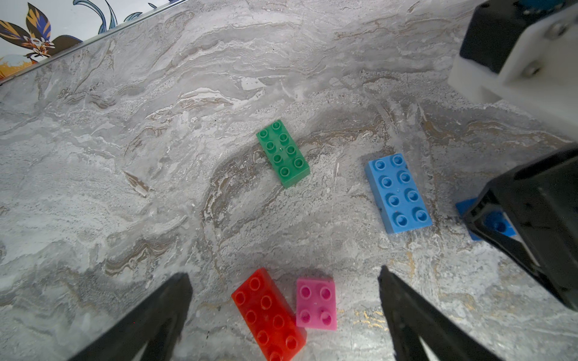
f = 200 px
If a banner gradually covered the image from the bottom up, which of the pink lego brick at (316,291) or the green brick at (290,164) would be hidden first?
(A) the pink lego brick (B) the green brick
A
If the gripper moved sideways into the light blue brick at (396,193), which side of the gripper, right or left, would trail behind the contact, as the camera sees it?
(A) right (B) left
B
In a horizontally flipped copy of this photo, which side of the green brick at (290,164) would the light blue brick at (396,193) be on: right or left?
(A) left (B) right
A
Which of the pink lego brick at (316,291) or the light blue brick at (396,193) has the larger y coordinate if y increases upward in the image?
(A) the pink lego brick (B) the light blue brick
B
